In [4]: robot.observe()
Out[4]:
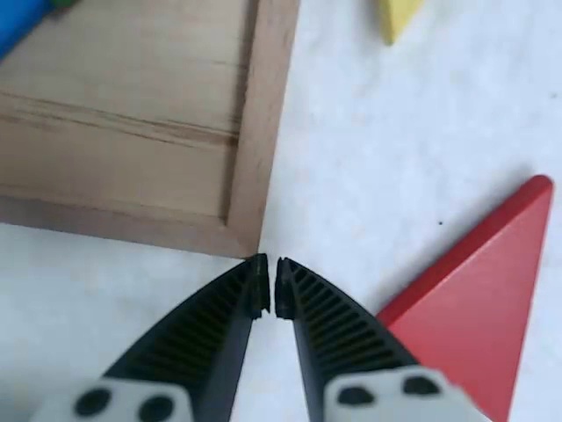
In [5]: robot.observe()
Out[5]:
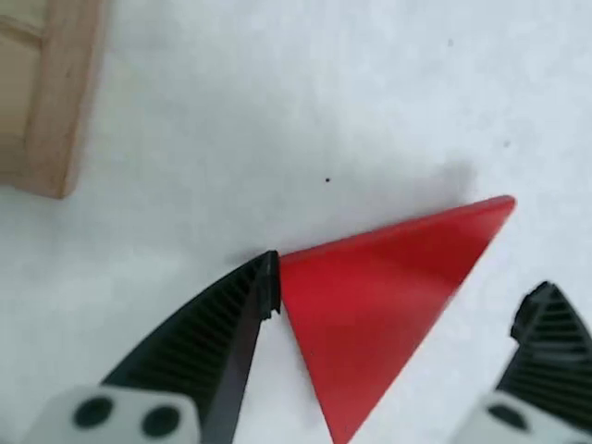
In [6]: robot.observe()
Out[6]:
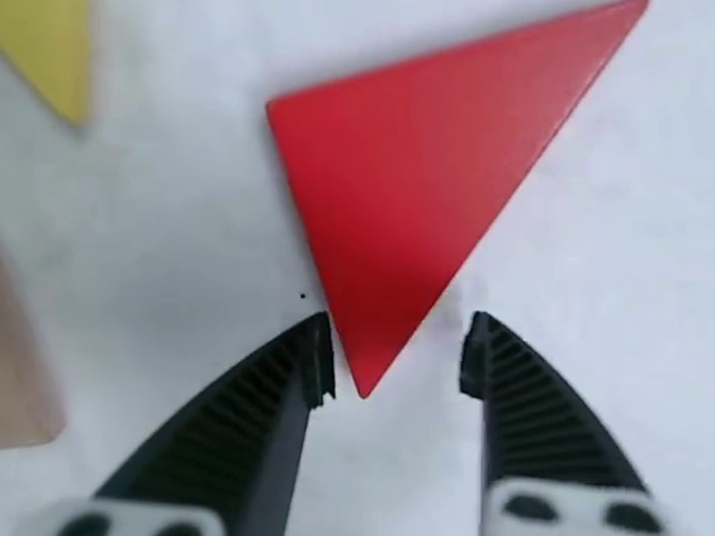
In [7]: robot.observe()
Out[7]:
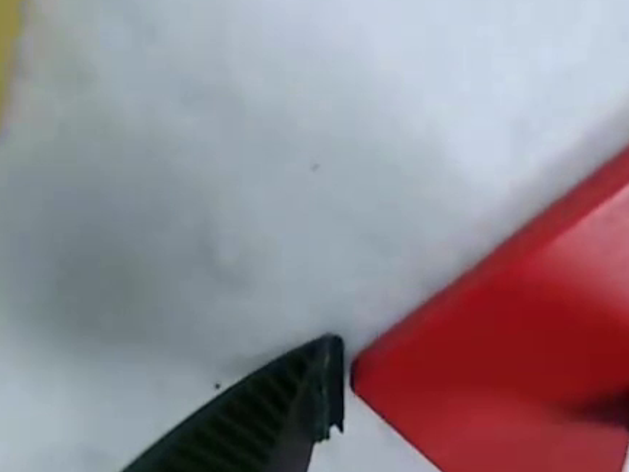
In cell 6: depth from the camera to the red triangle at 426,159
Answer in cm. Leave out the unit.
10.9
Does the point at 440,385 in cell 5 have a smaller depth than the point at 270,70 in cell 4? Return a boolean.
false
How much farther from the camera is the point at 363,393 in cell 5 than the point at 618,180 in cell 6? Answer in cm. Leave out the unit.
2.8
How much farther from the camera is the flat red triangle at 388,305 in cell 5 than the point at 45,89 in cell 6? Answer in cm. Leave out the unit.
2.5
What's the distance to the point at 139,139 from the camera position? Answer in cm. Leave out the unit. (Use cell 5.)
11.6
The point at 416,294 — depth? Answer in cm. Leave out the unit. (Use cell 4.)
13.1
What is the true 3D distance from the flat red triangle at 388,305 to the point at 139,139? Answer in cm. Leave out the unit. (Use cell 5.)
8.9
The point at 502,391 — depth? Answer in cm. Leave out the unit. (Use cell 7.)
11.7
